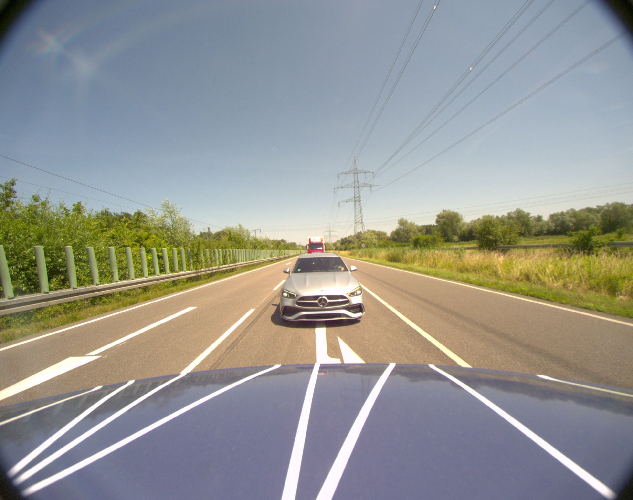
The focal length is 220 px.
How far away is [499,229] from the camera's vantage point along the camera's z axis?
20.6m

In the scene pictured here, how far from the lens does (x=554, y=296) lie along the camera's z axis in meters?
6.17

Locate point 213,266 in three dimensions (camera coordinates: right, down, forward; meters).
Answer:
(-6.64, 0.88, 14.19)

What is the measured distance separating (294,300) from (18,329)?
22.2ft

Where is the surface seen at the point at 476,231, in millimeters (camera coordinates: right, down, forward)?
(16418, -2165, 22930)

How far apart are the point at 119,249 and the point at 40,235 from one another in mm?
2347

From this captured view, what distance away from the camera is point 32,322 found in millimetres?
5365

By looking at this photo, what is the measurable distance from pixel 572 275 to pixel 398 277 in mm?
6324

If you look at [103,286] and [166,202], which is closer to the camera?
[103,286]

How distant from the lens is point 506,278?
9567 mm

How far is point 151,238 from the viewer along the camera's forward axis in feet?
45.1

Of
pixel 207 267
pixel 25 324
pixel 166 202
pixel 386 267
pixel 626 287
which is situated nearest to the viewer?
pixel 25 324

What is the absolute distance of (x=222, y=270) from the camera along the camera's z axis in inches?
614

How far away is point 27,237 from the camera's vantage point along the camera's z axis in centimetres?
719

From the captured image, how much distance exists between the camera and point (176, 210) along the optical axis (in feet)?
51.7

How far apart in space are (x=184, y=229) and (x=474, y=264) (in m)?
19.6

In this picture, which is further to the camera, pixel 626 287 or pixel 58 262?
pixel 58 262

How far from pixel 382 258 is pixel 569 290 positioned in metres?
20.5

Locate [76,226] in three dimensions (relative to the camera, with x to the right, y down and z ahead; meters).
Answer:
(-9.11, -0.98, 8.39)

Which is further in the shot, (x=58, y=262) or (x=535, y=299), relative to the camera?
(x=58, y=262)

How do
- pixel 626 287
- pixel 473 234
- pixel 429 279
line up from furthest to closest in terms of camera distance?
pixel 473 234 → pixel 429 279 → pixel 626 287

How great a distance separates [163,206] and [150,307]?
11137mm

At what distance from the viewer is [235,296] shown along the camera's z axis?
860cm
